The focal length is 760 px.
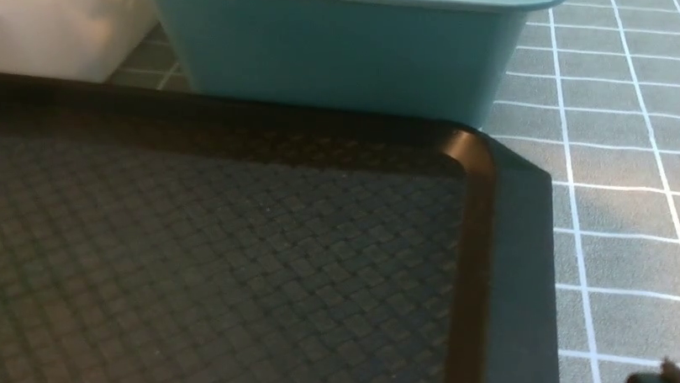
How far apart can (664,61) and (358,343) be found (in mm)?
301

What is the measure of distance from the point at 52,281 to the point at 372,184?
14.4 cm

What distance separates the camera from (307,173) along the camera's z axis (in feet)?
1.214

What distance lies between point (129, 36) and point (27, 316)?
0.208 m

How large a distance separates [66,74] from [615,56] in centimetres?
32.2

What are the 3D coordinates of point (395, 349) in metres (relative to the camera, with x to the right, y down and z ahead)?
(0.021, 0.059, 0.281)

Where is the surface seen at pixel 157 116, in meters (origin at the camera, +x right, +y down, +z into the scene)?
(-0.093, -0.038, 0.405)

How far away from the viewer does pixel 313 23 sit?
36.7 cm

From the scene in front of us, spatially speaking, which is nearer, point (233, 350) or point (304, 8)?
point (233, 350)

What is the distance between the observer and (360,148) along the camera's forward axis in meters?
0.387

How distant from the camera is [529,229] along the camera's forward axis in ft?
0.973

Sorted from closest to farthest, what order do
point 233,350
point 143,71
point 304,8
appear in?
point 233,350 → point 304,8 → point 143,71

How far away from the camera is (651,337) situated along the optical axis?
11.32 inches

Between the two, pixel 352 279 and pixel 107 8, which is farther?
pixel 107 8

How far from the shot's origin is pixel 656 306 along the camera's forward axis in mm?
301

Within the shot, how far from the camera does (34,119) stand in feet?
1.332

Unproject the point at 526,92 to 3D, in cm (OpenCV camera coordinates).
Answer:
(10.8, -5.7, 43.7)

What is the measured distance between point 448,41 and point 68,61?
0.674 ft

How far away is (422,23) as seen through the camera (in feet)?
1.169

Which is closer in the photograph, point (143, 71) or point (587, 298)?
point (587, 298)

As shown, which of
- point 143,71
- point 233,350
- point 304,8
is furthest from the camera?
point 143,71

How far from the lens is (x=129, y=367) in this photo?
0.277 m

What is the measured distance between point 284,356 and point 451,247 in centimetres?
9.1
